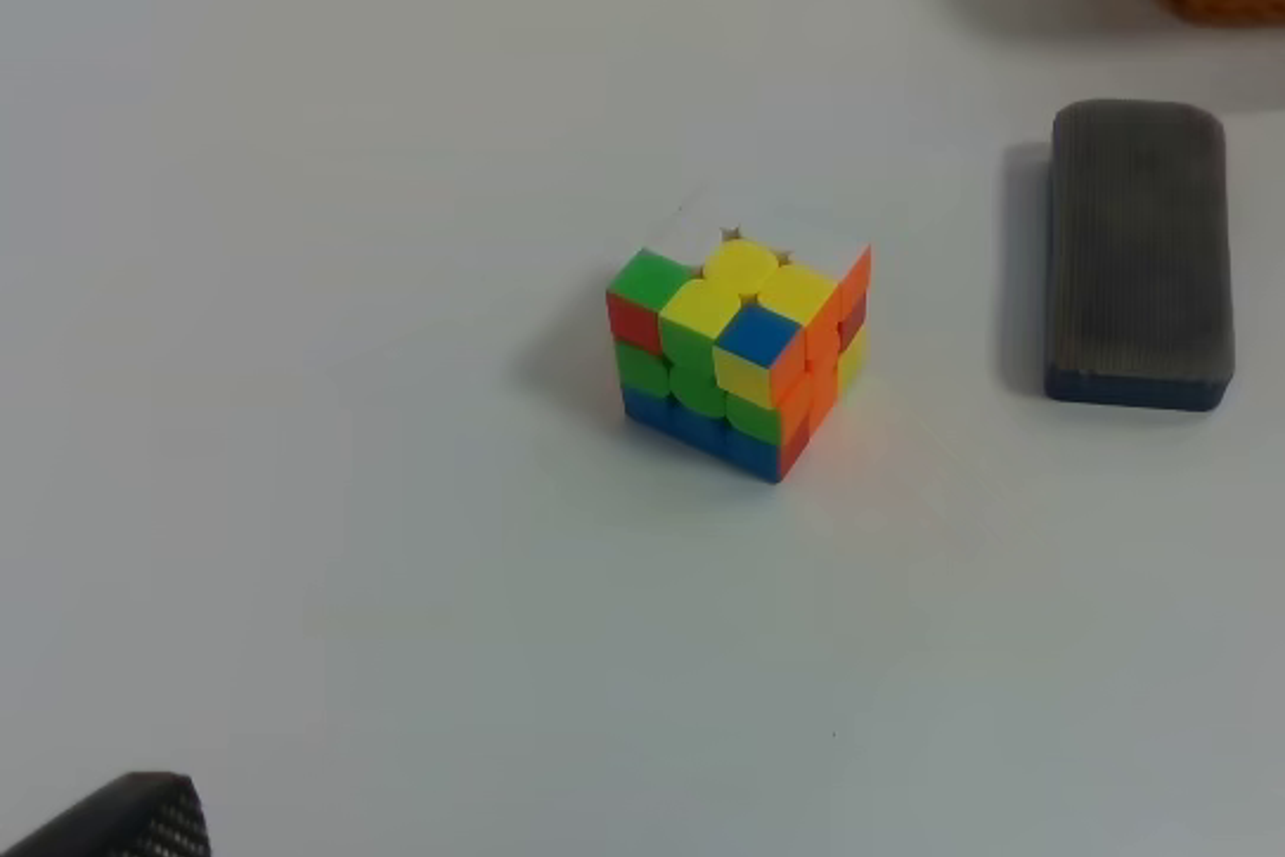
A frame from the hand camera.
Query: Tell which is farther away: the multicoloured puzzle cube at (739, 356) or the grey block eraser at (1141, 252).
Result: The grey block eraser sits farther back.
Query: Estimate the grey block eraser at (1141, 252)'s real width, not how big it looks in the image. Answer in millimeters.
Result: My estimate is 48 millimeters.
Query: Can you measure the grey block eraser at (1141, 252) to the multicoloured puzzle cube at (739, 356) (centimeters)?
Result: Close to 12.8 centimeters.
